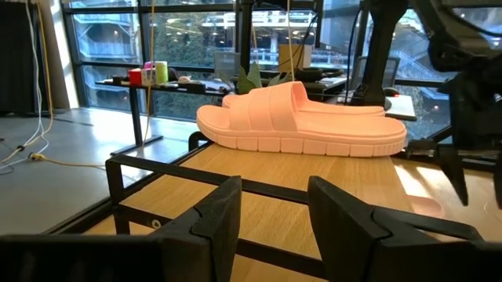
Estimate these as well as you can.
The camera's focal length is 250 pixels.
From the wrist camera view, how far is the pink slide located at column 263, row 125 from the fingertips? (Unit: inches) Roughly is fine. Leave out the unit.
6
